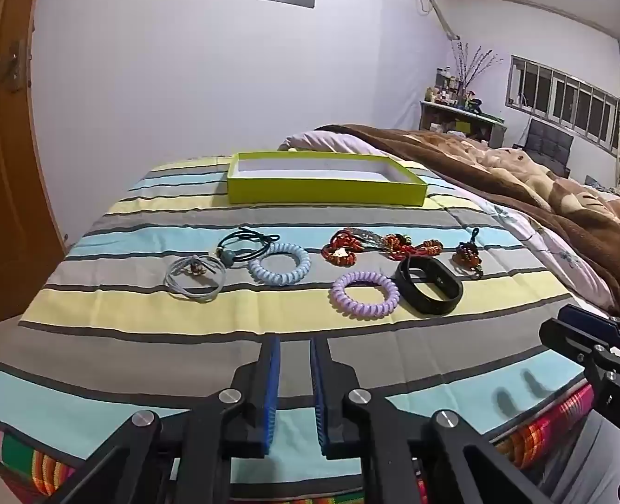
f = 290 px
Prompt: Under 110 cm from the camera, the spot at pixel (417, 36)? (Y/N)
Response: N

Prompt: Which is at less depth: the spot at pixel (186, 337) or the spot at pixel (215, 113)?
Response: The spot at pixel (186, 337)

Prompt: What's the distance from my viewpoint to the spot at pixel (273, 444)? (in cm)
Response: 11.9 cm

